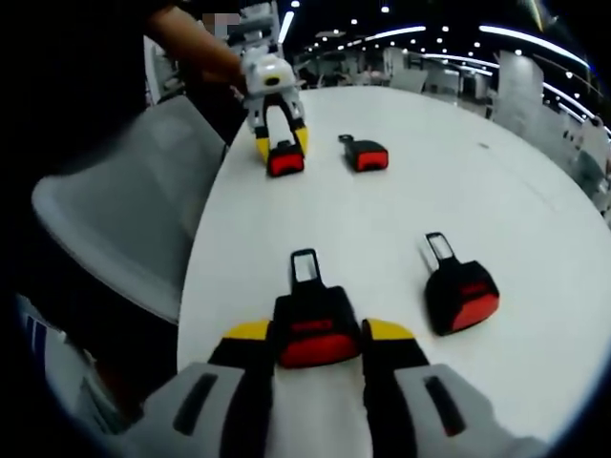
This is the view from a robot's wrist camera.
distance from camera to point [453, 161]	0.282 m
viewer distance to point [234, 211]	0.234 m
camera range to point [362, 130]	0.400 m
